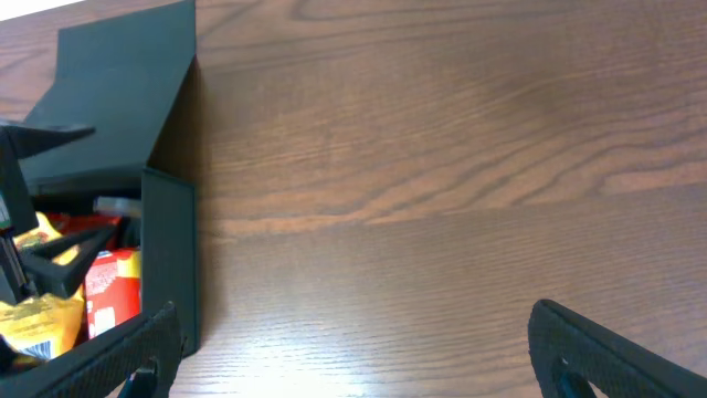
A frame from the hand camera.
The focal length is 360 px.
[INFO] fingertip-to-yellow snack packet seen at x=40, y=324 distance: 38 cm
